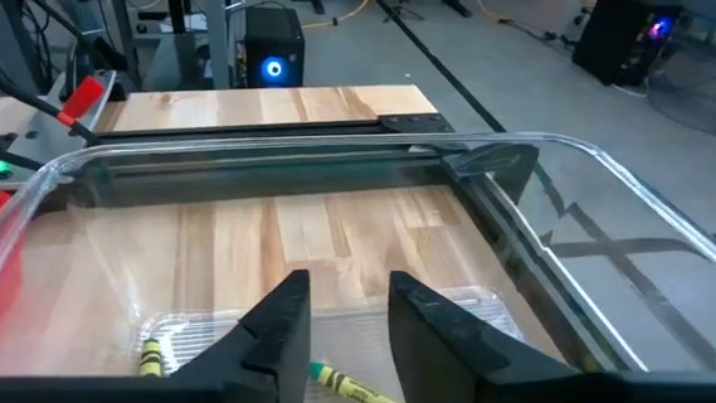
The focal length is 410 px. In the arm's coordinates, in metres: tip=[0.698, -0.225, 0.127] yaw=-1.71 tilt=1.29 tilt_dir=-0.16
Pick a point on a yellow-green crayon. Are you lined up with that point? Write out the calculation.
Yellow-green crayon: pixel (347, 388)
Spot straight below the gripper: below the image
Offset right in the image ≈ 0.009 m
Offset up in the image ≈ 0.032 m
Image right, in the arm's axes = (cos(yaw), sin(yaw)) = (cos(-1.71), sin(-1.71)) = (-0.139, -0.990)
Image up, in the arm's axes = (-sin(yaw), cos(yaw)) = (0.990, -0.139)
Move = offset right × image right + offset up × image up = 0.009 × (-0.139, -0.990) + 0.032 × (0.990, -0.139) = (0.030, -0.013) m
Goal = tip + move = (0.698, -0.225) + (0.030, -0.013) = (0.728, -0.238) m
Distance to move = √(0.030² + (-0.013)²) = 0.033 m
Lined up (within 0.02 m)? 0.033 ≥ 0.02, so no
